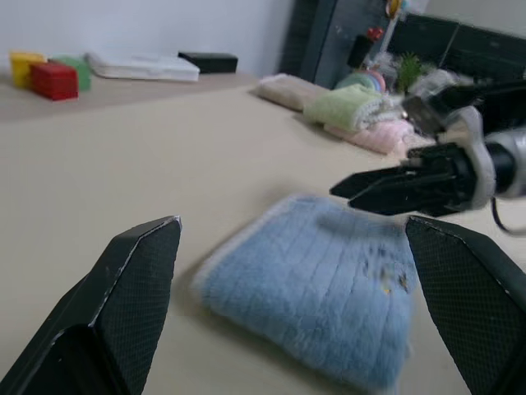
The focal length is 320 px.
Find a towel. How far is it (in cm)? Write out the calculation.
Location: (316, 277)
Edge pixels: (235, 236), (409, 323)
Size in the image = sqrt((409 - 235)^2 + (323 - 236)^2) = 195 px
True size: about 12.4 cm
Distance from the camera = focal length * true size / size in the image = 320 * 12.4 / 195 = 20.3 cm
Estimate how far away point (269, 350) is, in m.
0.176
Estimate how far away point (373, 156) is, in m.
0.528
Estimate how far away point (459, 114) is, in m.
0.272
